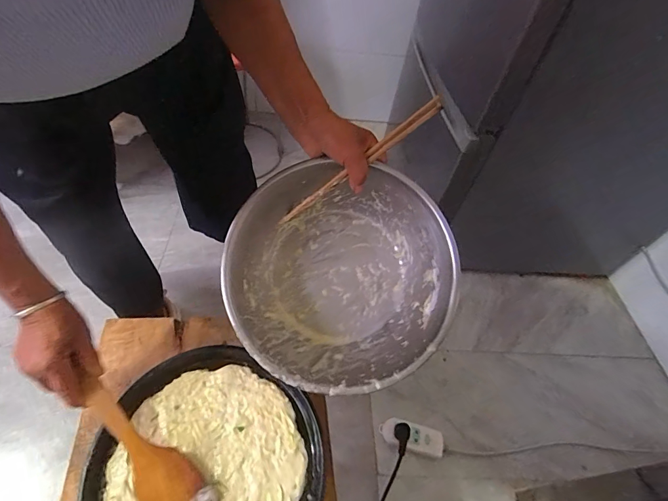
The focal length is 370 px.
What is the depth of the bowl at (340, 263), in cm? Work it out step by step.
Edge pixels: (220, 276), (459, 276)
Real size ≈ 31.6 cm
Size in the image = 459 − 220 = 239 px
Distance = focal length × real size ÷ size in the image = 370 × 31.6 ÷ 239 = 48.9 cm
